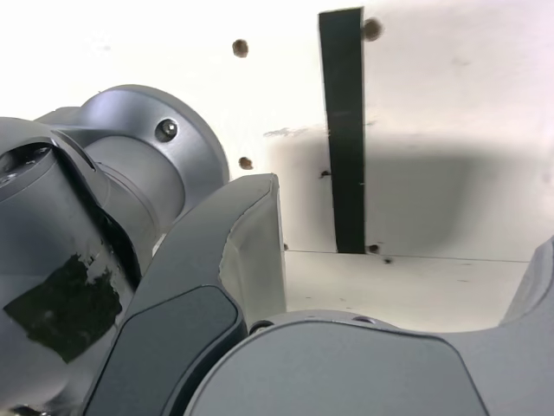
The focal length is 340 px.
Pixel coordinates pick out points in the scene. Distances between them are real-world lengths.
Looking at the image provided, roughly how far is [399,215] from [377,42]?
10.2cm

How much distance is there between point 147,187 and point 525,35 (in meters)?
0.188

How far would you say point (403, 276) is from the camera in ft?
0.784

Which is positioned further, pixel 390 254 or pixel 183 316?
pixel 390 254

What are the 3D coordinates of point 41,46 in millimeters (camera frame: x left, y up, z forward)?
(136, 95, 195)

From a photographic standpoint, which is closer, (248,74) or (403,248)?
(248,74)

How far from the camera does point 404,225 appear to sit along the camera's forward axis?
214mm

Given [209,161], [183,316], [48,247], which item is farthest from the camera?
[209,161]

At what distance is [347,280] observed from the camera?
10.01 inches

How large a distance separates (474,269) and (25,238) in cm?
24.5

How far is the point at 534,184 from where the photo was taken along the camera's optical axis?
179 mm

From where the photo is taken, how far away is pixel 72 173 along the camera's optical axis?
0.134m

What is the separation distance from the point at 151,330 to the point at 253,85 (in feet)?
0.482

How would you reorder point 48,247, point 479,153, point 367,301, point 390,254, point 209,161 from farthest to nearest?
point 367,301
point 390,254
point 209,161
point 479,153
point 48,247

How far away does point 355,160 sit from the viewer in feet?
0.638

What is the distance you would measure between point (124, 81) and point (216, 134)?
62 mm

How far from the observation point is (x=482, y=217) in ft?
0.649

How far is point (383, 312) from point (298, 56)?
0.657 ft

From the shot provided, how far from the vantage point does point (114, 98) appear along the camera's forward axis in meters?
0.190

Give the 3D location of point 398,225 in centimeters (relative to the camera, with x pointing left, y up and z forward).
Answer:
(-7.9, -1.1, 21.5)

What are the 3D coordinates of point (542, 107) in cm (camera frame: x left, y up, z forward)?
(-12.6, 4.7, 15.7)

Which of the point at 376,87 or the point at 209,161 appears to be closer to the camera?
the point at 376,87

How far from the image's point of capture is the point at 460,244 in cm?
21.2
